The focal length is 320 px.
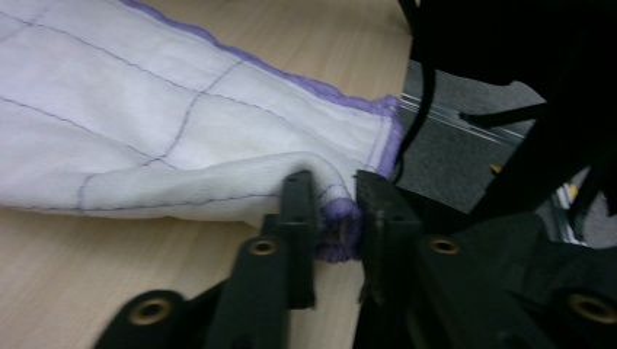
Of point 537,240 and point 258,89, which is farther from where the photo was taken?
point 537,240

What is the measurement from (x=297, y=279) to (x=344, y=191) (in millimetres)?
37

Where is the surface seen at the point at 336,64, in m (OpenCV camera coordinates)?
(0.018, -0.071, 0.205)

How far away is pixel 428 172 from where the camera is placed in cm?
107.1

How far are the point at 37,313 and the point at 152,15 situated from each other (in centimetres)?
15.5

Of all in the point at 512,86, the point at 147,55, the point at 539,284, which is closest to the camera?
the point at 147,55

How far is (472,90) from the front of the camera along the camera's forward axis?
1.381 m

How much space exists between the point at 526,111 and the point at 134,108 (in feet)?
4.527

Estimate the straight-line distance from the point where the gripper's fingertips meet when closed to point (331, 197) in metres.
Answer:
0.015

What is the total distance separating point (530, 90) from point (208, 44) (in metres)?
1.764

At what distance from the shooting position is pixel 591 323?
0.169 ft

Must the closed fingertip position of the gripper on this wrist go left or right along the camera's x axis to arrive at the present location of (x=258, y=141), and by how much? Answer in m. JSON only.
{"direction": "left", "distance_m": 0.030}

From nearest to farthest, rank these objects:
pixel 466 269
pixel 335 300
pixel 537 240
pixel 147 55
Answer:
pixel 466 269, pixel 335 300, pixel 147 55, pixel 537 240

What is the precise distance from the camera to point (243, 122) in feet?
0.443

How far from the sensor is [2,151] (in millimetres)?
95

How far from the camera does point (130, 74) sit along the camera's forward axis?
0.477ft

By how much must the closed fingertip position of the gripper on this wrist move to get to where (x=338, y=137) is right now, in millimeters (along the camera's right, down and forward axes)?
(5, -26, 40)

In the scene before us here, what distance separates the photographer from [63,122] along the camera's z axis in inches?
4.47

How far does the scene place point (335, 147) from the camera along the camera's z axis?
0.147 meters

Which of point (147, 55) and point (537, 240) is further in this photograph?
point (537, 240)

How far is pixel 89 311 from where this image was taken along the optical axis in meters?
0.100

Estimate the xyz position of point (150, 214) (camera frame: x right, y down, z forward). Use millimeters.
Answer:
(-51, 13, 101)

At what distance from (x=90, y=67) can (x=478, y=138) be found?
1.327 meters

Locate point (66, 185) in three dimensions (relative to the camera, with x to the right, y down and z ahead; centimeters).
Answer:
(-7.1, 0.3, 9.2)

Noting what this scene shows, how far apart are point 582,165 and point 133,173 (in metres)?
0.395

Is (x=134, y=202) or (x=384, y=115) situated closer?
(x=134, y=202)

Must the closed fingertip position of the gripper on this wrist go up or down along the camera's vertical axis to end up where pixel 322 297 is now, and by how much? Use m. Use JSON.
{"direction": "down", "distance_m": 0.039}
